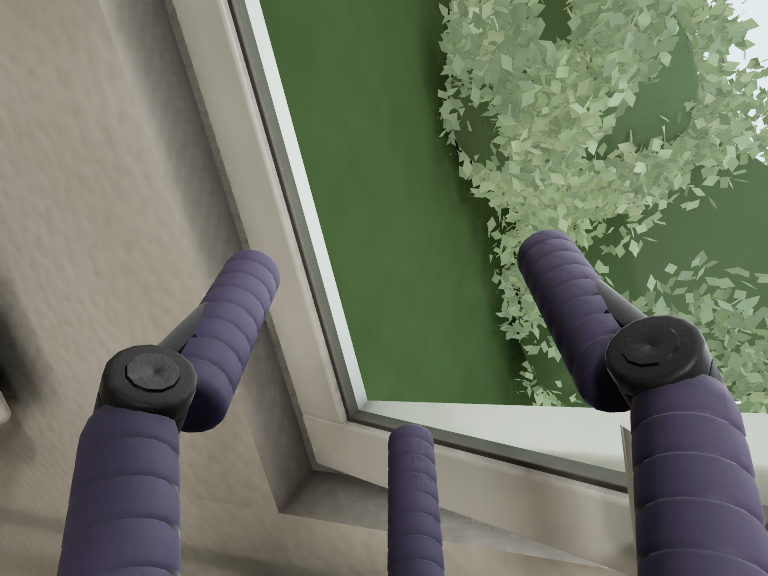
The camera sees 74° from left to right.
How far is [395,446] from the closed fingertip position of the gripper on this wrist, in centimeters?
3.7

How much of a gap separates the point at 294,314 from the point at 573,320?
0.951 ft

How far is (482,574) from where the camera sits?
1.127ft

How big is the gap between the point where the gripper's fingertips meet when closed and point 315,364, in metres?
0.250

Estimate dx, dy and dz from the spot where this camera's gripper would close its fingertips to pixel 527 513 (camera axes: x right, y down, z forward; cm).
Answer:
(7.7, 11.3, 16.1)

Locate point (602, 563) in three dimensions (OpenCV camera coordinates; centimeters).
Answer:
(11.6, 14.6, 26.9)

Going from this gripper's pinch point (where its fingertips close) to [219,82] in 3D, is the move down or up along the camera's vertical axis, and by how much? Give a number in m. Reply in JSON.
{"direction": "up", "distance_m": 0.146}

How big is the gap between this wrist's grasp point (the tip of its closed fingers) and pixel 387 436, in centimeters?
23.6

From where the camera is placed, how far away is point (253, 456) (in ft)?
1.323

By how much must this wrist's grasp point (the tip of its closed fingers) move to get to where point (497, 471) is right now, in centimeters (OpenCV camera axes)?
(6.1, 9.0, 16.4)

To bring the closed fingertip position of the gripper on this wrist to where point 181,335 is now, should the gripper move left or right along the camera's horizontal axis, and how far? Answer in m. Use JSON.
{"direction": "left", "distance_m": 0.042}

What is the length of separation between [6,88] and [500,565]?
0.484m

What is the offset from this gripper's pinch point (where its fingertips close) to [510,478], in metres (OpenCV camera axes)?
(0.067, 0.092, 0.160)

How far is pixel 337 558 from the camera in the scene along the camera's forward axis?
40.4 centimetres

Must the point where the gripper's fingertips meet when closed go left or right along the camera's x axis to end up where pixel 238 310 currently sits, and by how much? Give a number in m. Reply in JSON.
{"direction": "left", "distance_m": 0.034}

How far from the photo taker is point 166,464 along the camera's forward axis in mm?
72

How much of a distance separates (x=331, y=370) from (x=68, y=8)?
0.951 feet

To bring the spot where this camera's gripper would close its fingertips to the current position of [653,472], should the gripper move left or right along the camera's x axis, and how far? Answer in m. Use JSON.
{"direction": "right", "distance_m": 0.029}

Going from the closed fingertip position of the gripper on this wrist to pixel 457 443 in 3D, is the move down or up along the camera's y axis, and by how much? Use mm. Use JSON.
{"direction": "down", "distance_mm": 80}

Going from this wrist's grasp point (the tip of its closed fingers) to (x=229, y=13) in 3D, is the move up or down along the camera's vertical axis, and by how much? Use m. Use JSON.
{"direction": "up", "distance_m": 0.178}
